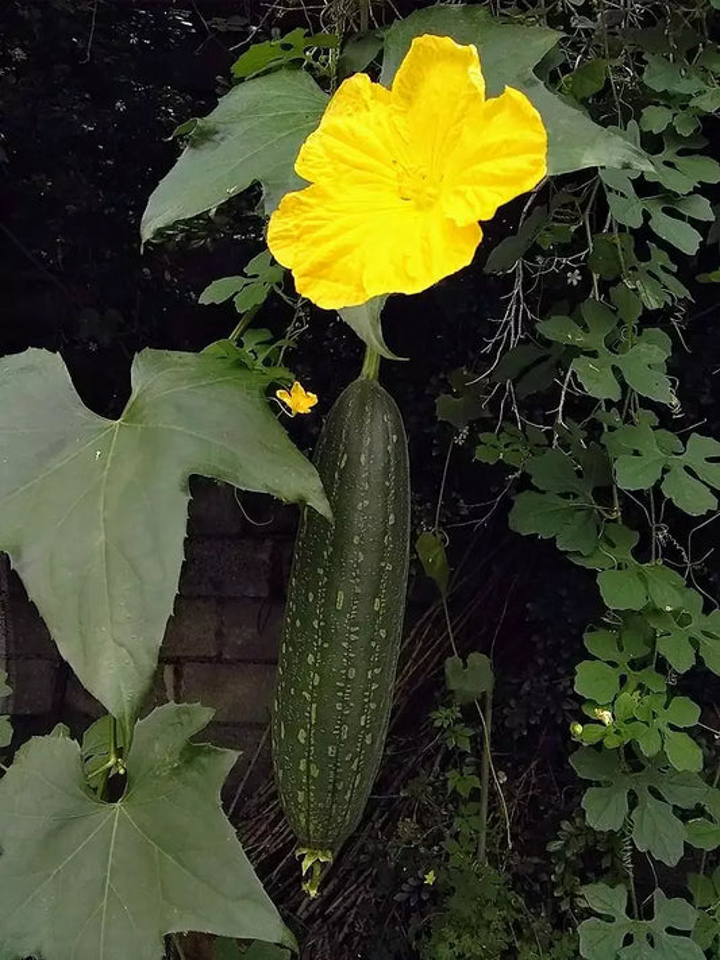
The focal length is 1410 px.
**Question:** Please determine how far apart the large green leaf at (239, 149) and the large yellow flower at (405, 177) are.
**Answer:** 7.9 cm.

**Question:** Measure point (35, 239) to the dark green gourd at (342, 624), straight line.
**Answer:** 50.6 cm.

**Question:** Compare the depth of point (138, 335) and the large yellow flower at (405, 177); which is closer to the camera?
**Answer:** The large yellow flower at (405, 177).

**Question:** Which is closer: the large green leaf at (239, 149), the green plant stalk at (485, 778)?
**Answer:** The large green leaf.

